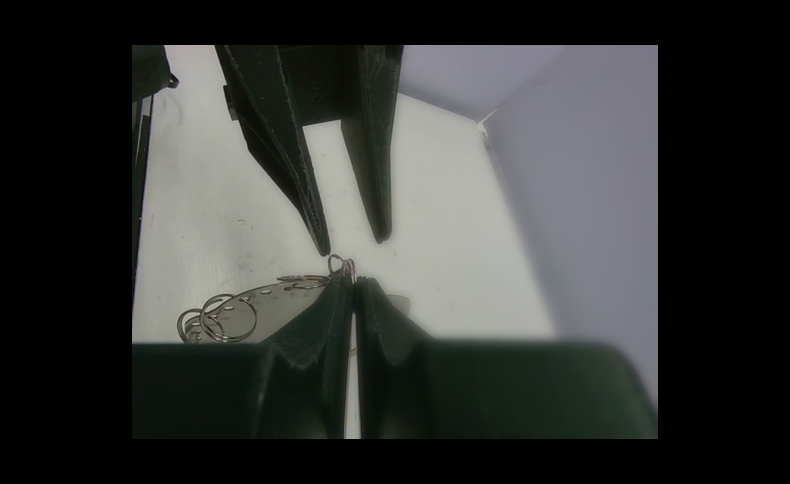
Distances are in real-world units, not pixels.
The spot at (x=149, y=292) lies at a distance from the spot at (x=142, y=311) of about 0.020 m.
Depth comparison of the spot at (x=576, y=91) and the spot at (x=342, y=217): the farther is the spot at (x=576, y=91).
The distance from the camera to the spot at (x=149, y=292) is 0.336 m.
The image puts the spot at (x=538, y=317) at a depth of 0.719 m.
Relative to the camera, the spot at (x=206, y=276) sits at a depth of 0.377 m.
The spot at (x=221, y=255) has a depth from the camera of 0.397 m.
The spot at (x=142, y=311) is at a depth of 0.326 m.
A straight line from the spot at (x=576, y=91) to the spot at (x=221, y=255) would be 0.755 m long.
